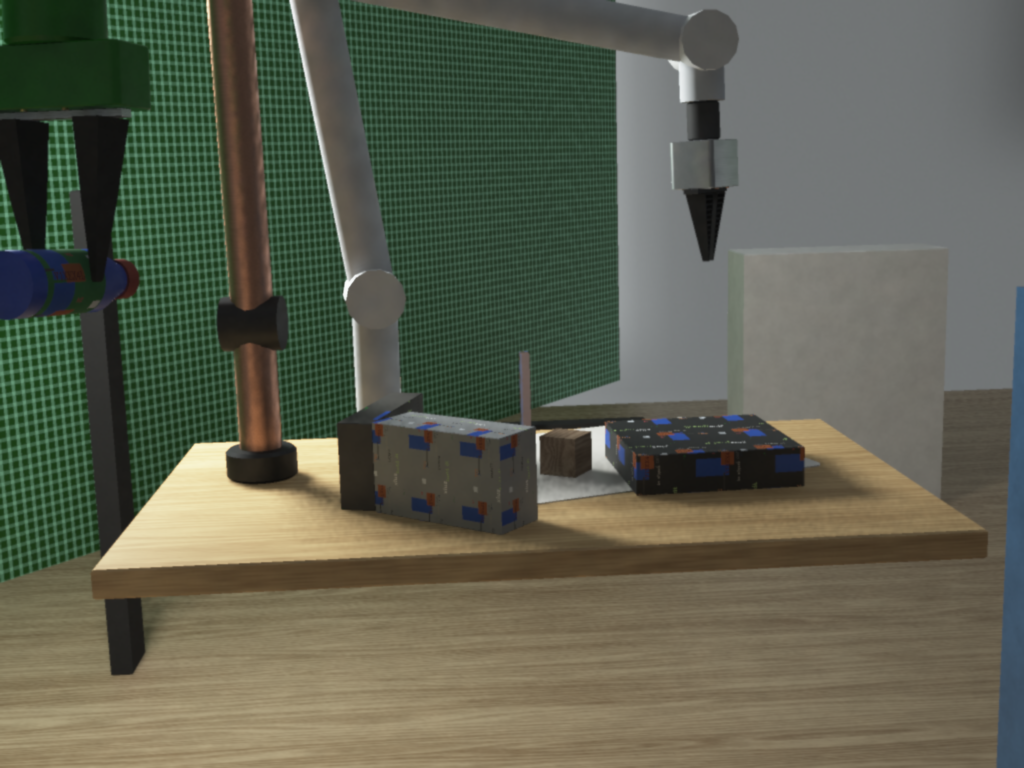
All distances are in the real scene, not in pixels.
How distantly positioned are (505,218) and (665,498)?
449.9 centimetres

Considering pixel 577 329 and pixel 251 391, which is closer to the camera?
pixel 251 391

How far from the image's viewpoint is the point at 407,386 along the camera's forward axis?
5261mm

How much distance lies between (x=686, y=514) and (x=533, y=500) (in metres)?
0.156

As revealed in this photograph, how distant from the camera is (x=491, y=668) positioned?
3012mm

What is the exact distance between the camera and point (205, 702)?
2.866 metres

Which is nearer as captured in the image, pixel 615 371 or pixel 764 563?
pixel 764 563

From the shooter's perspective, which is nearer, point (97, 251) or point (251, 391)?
point (97, 251)

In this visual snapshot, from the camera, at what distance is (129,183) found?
4.011 metres

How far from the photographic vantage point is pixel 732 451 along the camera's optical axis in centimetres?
136.1

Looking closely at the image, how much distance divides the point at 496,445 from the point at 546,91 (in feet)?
16.252

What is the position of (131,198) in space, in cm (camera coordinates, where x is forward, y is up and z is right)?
(402.2, 58.1, -119.3)

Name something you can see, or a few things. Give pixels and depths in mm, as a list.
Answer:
- block (565, 452): 1440 mm
- bottle (59, 283): 870 mm

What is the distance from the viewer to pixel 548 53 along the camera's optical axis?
5955 mm

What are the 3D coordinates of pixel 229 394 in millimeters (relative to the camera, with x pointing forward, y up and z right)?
(4434, -36, -976)

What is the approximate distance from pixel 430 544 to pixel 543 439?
277 mm

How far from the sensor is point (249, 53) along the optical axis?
1385 mm

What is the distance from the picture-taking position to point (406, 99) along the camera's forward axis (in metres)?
5.116
